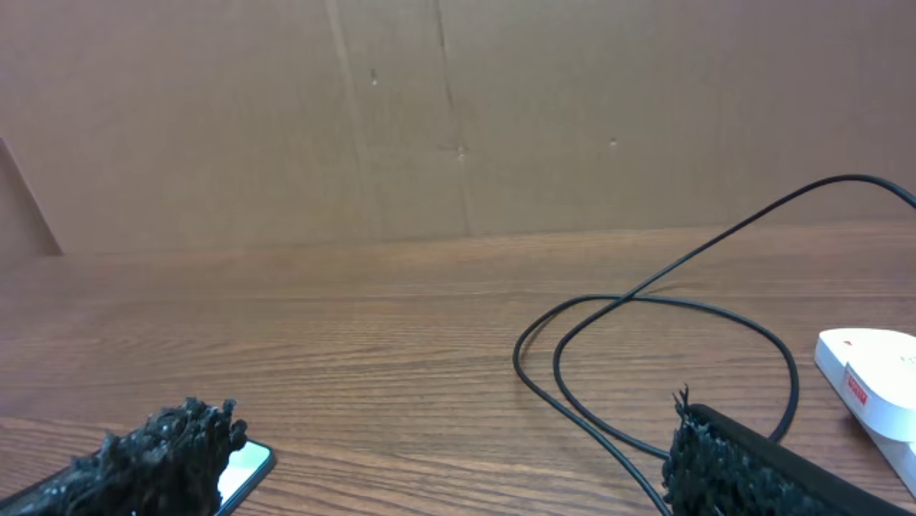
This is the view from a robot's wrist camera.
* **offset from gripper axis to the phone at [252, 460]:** 15 cm left / 20 cm down
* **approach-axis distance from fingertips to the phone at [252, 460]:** 17 cm
